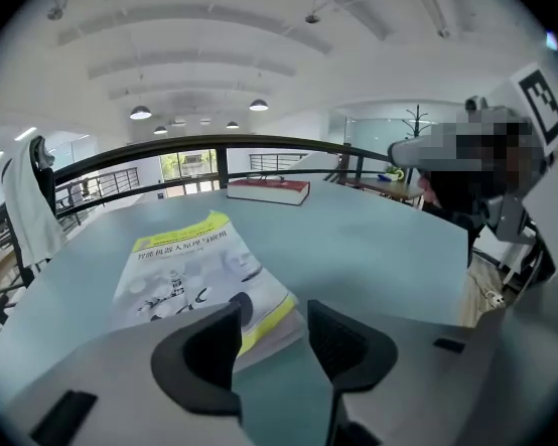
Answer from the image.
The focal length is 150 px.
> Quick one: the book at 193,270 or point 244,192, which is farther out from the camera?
point 244,192
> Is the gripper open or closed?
Open
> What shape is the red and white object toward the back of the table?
A rectangular block
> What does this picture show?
A wide-angle view past dark gripper fingers shows a pale blue-green table with a white and yellow book and a thicker red and white book on it, in a bright room with hanging lamps.
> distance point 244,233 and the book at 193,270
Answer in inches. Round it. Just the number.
6
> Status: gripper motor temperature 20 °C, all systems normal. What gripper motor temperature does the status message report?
The reported gripper motor temperature is 20 °C.
